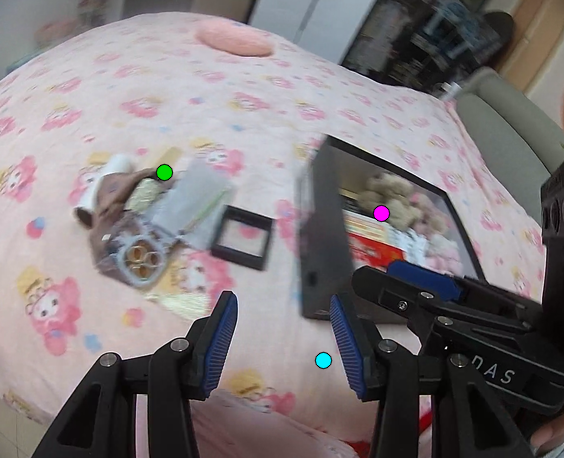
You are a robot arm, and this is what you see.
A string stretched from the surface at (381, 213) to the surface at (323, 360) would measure 23.2 centimetres.
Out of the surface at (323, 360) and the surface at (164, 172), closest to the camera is the surface at (323, 360).
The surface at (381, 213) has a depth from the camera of 36.7 centimetres.
